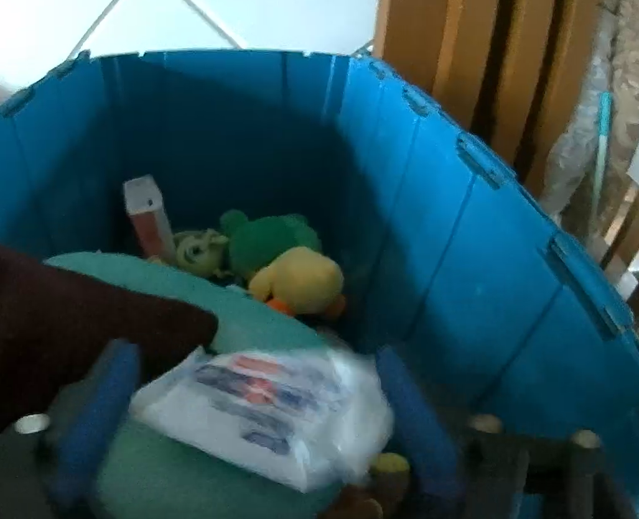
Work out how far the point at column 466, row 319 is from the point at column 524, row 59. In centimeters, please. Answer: 65.0
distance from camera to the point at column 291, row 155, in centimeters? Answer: 55.6
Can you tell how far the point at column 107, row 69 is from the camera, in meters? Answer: 0.429
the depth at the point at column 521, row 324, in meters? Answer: 0.191
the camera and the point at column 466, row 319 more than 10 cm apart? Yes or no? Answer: yes
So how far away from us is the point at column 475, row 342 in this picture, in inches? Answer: 9.0
